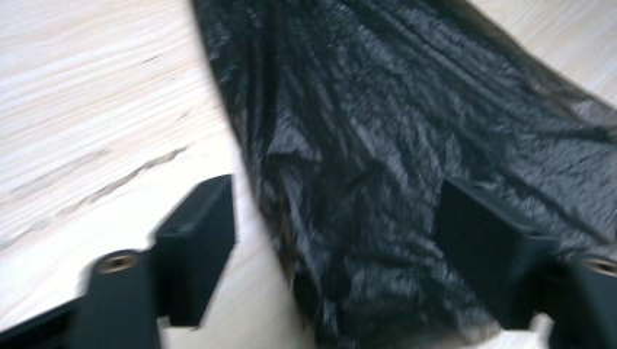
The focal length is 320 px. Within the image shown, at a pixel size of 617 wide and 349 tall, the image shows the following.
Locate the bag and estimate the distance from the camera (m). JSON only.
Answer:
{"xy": [364, 146], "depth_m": 0.182}

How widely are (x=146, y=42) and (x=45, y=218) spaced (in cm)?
13.7

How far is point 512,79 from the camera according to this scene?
0.217 metres

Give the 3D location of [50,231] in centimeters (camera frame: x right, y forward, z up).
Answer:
(-12.3, 14.9, -2.7)

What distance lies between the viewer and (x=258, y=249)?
0.152 metres

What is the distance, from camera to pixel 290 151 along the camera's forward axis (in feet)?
0.576

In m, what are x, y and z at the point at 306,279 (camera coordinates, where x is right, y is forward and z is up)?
(-0.001, 0.143, -0.048)

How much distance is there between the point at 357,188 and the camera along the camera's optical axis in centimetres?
17.0

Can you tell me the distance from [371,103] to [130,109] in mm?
148

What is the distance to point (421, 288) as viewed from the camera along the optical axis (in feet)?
0.481

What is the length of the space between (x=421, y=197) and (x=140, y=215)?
5.69 inches

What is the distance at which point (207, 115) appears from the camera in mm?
191

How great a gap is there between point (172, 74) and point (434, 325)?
0.209m

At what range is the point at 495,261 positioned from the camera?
0.245 ft

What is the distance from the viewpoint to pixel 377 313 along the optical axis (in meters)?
0.141

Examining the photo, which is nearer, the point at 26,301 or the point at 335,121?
the point at 26,301

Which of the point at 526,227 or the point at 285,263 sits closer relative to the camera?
the point at 526,227

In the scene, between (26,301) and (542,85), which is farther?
(542,85)
